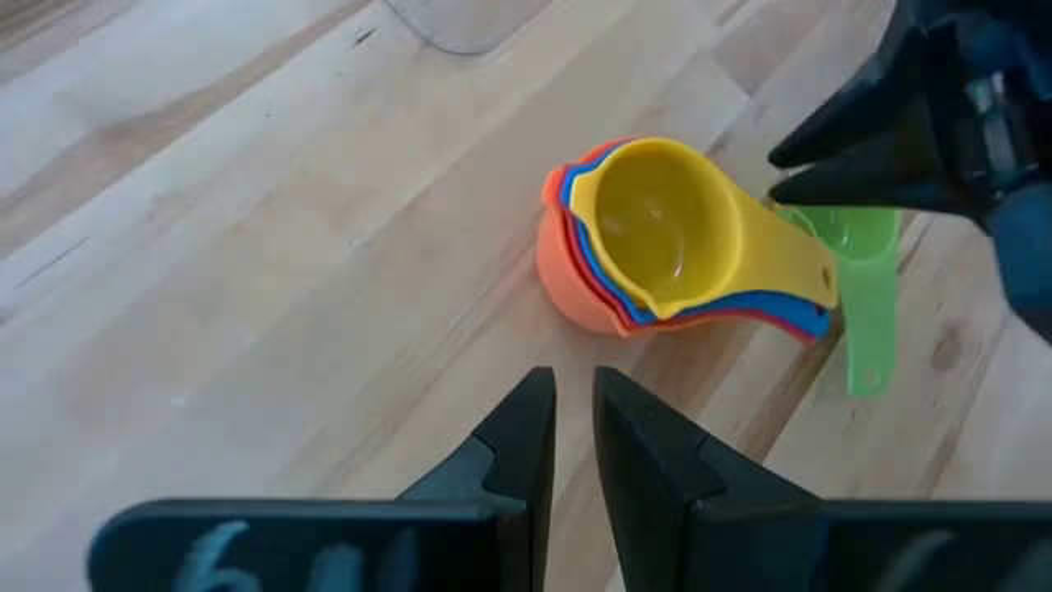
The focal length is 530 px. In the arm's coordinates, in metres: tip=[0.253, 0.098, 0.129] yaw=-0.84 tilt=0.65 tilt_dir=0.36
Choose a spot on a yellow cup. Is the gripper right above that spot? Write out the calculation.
Yellow cup: pixel (666, 227)
Where the gripper would land: (471, 417)
Offset right in the image ≈ 0.086 m
Offset up in the image ≈ 0.088 m
Image right, in the arm's axes = (cos(yaw), sin(yaw)) = (cos(-0.84), sin(-0.84)) = (0.667, -0.745)
Image up, in the arm's axes = (-sin(yaw), cos(yaw)) = (0.745, 0.667)
Move = offset right · image right + offset up · image up = 0.086 · (0.667, -0.745) + 0.088 · (0.745, 0.667) = (0.123, -0.005) m
New position = tip + move = (0.253, 0.098) + (0.123, -0.005) = (0.376, 0.093) m
Distance to move = √(0.123² + (-0.005)²) = 0.123 m
Lined up (within 0.02 m)? 0.123 ≥ 0.02, so no
